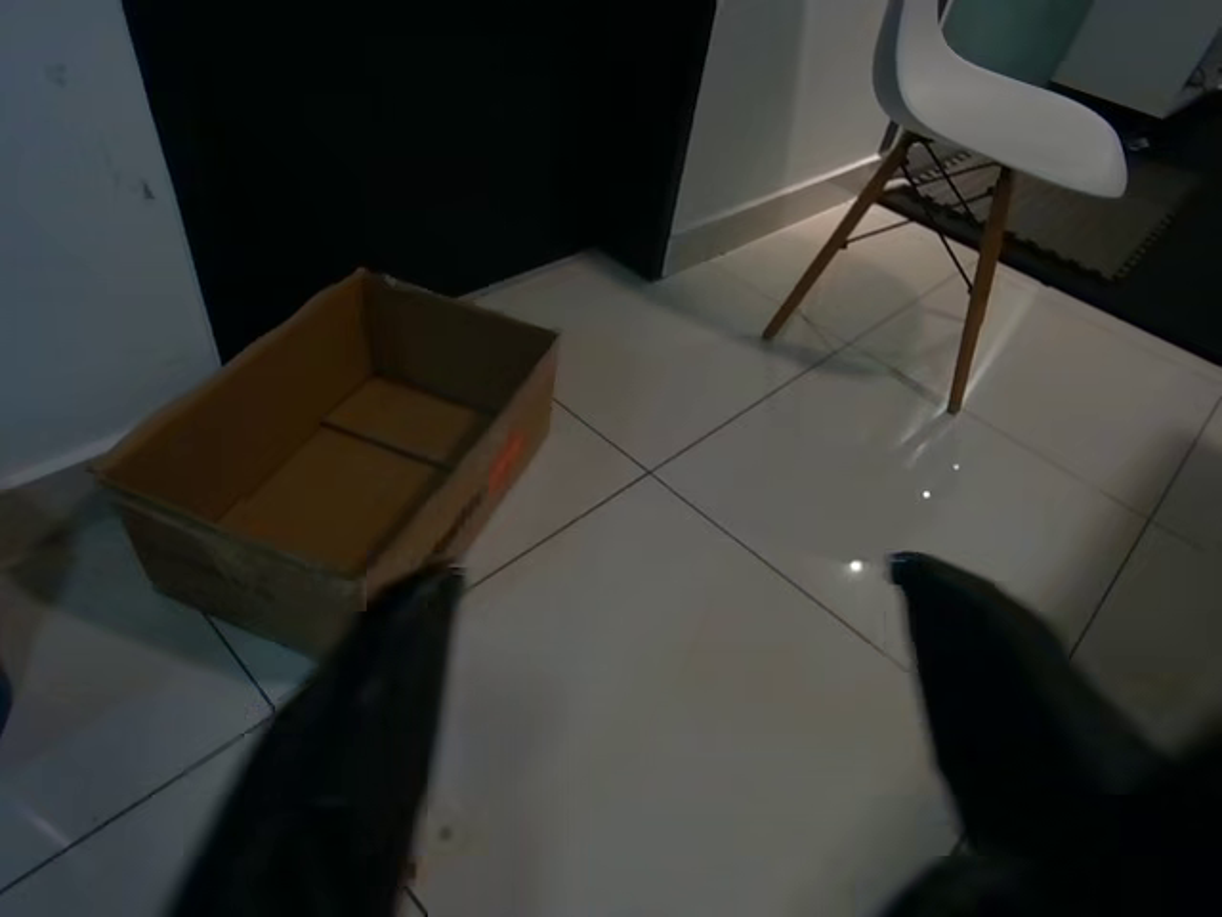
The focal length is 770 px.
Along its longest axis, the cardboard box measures 529mm.
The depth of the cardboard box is 1056mm.
